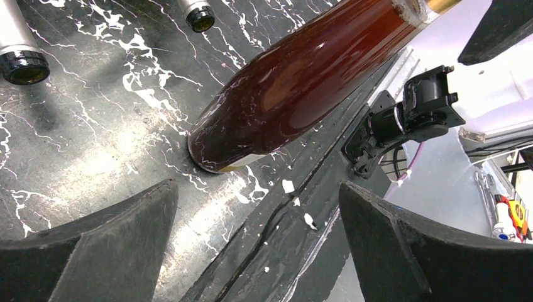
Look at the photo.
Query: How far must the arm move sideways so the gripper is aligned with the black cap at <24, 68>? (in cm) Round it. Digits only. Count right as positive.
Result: -16
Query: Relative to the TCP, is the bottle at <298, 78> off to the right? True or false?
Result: True
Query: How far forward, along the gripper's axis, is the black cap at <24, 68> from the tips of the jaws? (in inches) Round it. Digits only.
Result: 3
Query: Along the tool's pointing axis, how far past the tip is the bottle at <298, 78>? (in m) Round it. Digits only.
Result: 0.06
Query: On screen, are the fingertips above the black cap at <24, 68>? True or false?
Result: False
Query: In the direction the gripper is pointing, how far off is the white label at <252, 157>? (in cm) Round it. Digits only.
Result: 7
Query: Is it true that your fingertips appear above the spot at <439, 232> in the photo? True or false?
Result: True
